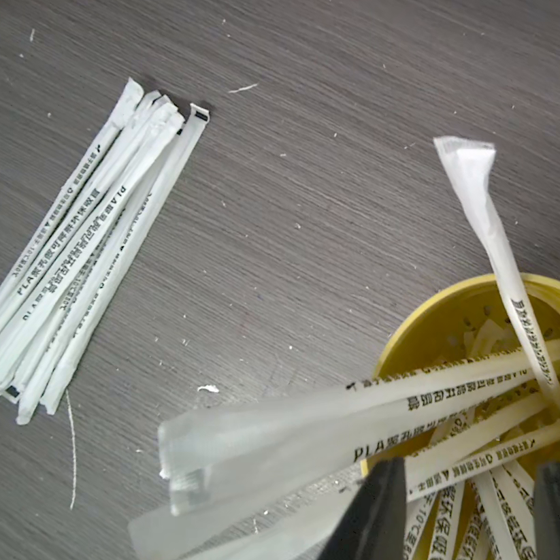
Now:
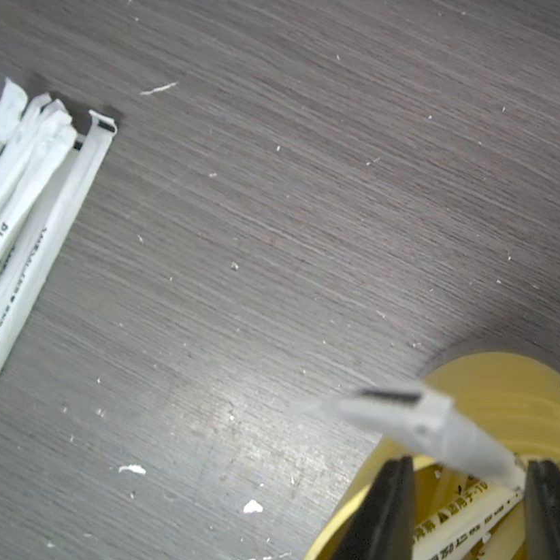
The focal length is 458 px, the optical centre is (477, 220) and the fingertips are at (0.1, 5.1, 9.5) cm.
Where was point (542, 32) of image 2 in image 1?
[544, 48]
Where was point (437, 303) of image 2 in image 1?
[458, 257]
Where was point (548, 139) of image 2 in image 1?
[548, 130]
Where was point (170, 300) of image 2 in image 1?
[245, 252]
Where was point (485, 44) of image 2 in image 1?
[499, 57]
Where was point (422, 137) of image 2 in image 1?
[449, 128]
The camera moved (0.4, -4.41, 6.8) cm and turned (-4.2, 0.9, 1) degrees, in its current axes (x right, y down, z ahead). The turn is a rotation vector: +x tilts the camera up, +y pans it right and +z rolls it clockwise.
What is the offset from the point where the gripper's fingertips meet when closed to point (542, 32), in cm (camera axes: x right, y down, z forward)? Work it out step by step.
Match in image 1: (544, 48)
Lens distortion: small, but non-square pixels can throw off triangulation
Estimated depth ≈ 27.1 cm
Right of the camera ≈ 3.9 cm
Down from the camera ≈ -10.4 cm
Offset = (right, down, depth) - fingertips = (3.9, -10.4, 27.1) - (0.1, 5.1, 9.5) = (3.8, -15.5, 17.6) cm
Between the fingers? no
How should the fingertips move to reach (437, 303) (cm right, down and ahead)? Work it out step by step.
Match in image 1: (458, 257)
Lens distortion: small
With the camera's turn undone = (458, 257) rotated by (4.2, -0.9, -1) degrees = (451, 224)
Disparity in y = 224 - 303 = -79 px
Pixels from centre = 224 - 220 = 4 px
Depth = (focal length · move down - pixels from centre · move ahead) / disparity = (458 · (-4.41) - 4 · 6.8) / (-79) = (-2019.78 - 27.2) / (-79) = -2046.98 / (-79) = 25.9 cm
Right of the camera ≈ -2.3 cm
Down from the camera ≈ 4.3 cm
Offset = (right, down, depth) - fingertips = (-2.3, 4.3, 25.9) - (0.1, 5.1, 9.5) = (-2.4, -0.8, 16.4) cm
Between the fingers? no
